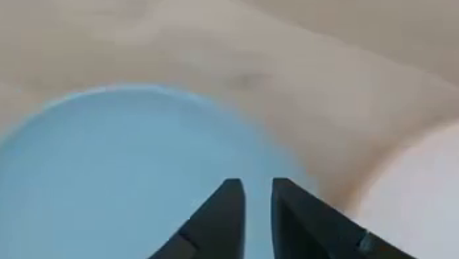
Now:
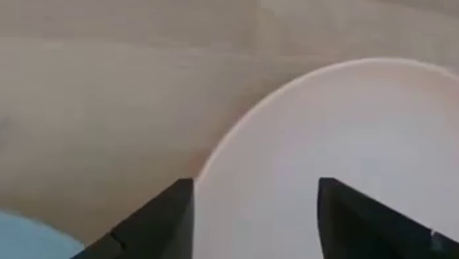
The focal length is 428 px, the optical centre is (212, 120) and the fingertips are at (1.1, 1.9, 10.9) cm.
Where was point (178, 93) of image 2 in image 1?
[387, 96]
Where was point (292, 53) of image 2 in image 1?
out of view
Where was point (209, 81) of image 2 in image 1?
[414, 95]
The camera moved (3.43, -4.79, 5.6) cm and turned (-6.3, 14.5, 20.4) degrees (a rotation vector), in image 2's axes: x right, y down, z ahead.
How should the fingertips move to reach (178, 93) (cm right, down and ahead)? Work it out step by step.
Match in image 1: (387, 96)
Lens distortion: small
Without the rotation = (387, 96) rotated by (6.3, -14.5, -20.4) degrees = (248, 13)
Shift in y = 13 - 93 = -80 px
Pixels from centre = 13 - 120 = -107 px
Depth = (focal length * move down - pixels from centre * move ahead) / shift = (428 * (-4.79) - (-107) * 5.6) / (-80) = (-2050.12 - (-599.2)) / (-80) = -1450.92 / (-80) = 18.1 cm
Right of the camera = (x - centre x) * depth / focal length = (178 - 212) * 18.1 / 428 = -1.4 cm
Down from the camera = (y - centre y) * depth / focal length = (93 - 120) * 18.1 / 428 = -1.1 cm
Offset = (right, down, depth) - fingertips = (-1.4, -1.1, 18.1) - (1.1, 1.9, 10.9) = (-2.5, -3.0, 7.2) cm
Between the fingers? no
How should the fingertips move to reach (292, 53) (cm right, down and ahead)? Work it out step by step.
Match in image 1: out of view, so can't triangulate
Estimated depth: about 19.2 cm
Right of the camera = (x - centre x) * depth / focal length = (292 - 212) * 19.2 / 428 = 3.6 cm
Down from the camera = (y - centre y) * depth / focal length = (53 - 120) * 19.2 / 428 = -3.0 cm
Offset = (right, down, depth) - fingertips = (3.6, -3.0, 19.2) - (1.1, 1.9, 10.9) = (2.5, -4.9, 8.3) cm
Between the fingers? no
